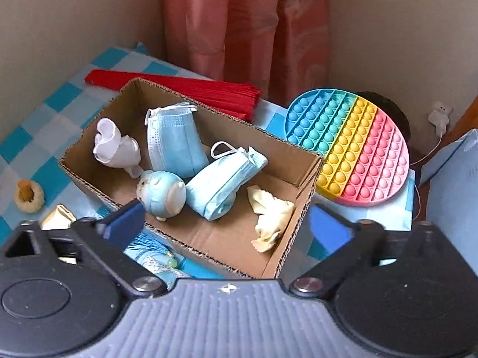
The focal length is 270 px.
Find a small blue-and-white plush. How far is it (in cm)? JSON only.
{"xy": [161, 192], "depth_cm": 24.6}
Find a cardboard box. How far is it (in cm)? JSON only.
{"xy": [220, 242], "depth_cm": 26.3}
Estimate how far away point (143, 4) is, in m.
0.488
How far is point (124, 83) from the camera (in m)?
0.388
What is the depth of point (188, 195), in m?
0.274
